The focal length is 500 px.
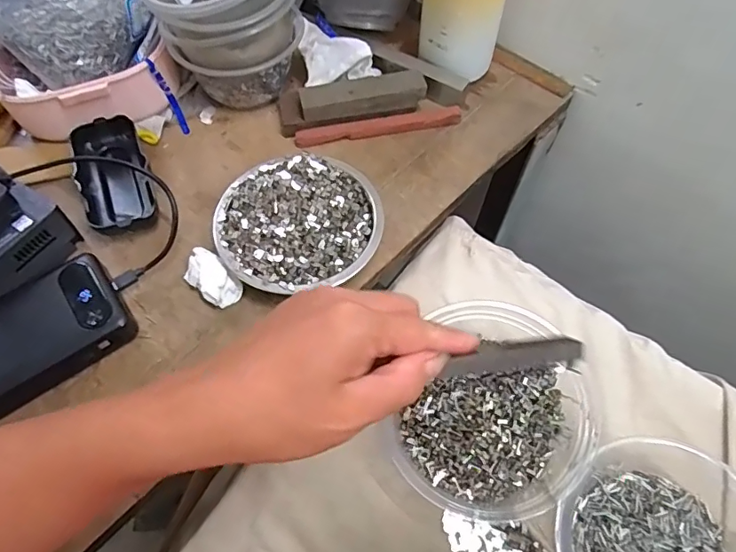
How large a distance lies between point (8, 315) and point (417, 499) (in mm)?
302

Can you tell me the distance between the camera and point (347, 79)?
446mm

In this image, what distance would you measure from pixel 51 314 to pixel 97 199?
4.14 inches

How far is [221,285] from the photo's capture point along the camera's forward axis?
14.02 inches

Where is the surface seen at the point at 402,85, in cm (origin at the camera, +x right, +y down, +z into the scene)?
(3.0, -16.6, 43.5)

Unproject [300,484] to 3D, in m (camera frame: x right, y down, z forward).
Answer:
(-0.045, 0.138, 0.332)

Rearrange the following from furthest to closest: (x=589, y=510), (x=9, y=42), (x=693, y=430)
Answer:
(x=9, y=42), (x=693, y=430), (x=589, y=510)

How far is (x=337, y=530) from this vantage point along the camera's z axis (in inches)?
12.50

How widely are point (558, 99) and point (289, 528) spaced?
1.410 feet

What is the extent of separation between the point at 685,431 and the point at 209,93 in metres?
0.466

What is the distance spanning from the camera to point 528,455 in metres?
0.321

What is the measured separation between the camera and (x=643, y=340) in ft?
1.297

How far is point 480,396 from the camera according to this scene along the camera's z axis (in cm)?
32.5

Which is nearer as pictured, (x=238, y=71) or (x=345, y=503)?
(x=345, y=503)

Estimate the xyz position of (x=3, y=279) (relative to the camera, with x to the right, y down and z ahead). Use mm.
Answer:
(-252, 2, 345)

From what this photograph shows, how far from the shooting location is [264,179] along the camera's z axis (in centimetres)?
38.5

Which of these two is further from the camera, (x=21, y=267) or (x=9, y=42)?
(x=9, y=42)

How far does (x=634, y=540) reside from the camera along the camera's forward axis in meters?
0.299

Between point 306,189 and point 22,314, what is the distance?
0.214 metres

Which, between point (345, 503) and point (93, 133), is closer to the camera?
point (345, 503)

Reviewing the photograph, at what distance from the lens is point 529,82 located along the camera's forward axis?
1.592 ft

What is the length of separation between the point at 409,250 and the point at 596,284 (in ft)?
1.094

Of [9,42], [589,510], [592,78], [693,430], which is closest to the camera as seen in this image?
[589,510]
